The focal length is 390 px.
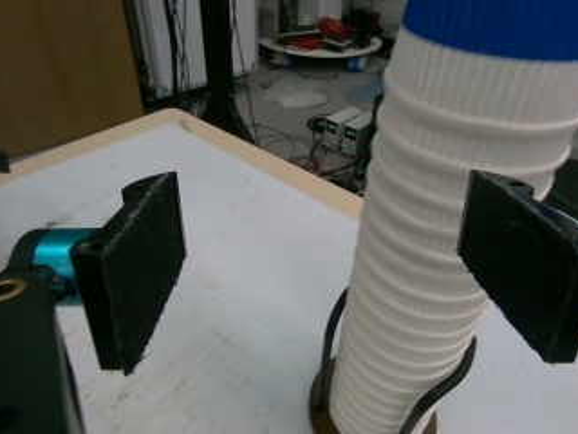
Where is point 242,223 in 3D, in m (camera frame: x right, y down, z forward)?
(-0.062, 0.008, 0.529)

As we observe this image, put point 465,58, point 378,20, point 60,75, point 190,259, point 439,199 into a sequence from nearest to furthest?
1. point 465,58
2. point 439,199
3. point 190,259
4. point 60,75
5. point 378,20

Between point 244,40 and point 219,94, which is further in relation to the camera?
point 244,40

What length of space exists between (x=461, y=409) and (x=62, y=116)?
2.057 meters

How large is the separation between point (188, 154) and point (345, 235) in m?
0.312

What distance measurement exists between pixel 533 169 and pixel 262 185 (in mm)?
484

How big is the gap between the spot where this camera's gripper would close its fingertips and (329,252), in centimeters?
38.3

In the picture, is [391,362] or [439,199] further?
[391,362]

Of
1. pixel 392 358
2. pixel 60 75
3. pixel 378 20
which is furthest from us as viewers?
pixel 378 20

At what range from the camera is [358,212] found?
55.9cm

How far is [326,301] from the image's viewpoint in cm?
43.2

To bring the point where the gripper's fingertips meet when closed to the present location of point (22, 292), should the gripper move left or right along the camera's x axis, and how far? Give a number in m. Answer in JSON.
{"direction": "left", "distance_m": 0.053}

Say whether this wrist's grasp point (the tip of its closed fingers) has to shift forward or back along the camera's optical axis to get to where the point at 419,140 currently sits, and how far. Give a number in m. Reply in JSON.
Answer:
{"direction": "forward", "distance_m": 0.035}

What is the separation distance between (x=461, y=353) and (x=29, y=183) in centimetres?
61.5

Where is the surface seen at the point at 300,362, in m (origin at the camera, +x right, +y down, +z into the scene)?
(0.011, 0.139, 0.374)

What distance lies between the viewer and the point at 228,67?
59.60 inches

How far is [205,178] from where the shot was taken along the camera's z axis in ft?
2.001

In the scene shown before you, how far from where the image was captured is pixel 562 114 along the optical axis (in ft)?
0.423

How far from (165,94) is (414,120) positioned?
86.80 inches

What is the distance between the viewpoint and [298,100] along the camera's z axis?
250.6cm

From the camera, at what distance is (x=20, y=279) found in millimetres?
67

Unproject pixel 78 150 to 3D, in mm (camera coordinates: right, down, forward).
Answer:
(-365, -114, 679)

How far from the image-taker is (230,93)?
156.8cm

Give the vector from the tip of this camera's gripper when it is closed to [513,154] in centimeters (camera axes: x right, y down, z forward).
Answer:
(6.9, -2.8, 2.3)

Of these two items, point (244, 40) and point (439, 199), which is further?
point (244, 40)

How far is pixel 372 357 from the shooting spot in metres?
0.232

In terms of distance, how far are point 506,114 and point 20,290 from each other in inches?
5.49
